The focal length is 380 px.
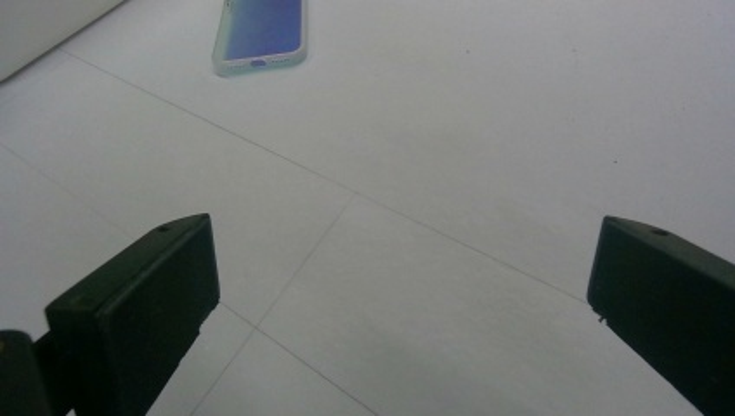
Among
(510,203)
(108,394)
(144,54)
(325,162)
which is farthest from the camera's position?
(144,54)

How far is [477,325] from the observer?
0.587 ft

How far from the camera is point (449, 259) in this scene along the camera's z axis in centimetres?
19.7

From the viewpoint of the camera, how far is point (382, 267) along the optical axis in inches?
7.85

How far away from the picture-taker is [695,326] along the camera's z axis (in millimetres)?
67

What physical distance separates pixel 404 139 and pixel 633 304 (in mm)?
177

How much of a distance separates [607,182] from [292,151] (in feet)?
0.62

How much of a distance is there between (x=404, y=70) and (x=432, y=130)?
2.43 inches

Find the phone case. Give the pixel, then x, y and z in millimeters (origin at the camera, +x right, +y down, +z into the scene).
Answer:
(262, 35), at (-87, -144, 315)

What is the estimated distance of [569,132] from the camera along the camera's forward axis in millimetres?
229

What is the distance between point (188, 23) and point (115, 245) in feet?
0.72

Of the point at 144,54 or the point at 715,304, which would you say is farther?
the point at 144,54

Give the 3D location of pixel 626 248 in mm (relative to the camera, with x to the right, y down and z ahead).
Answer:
(55, 9, 80)

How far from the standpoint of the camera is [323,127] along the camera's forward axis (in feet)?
0.83

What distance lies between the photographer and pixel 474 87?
25.8 centimetres

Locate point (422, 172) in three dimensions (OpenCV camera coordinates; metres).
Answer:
(0.033, -0.021, 0.227)

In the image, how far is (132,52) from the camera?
12.71 inches

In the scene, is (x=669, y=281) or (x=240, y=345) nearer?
(x=669, y=281)
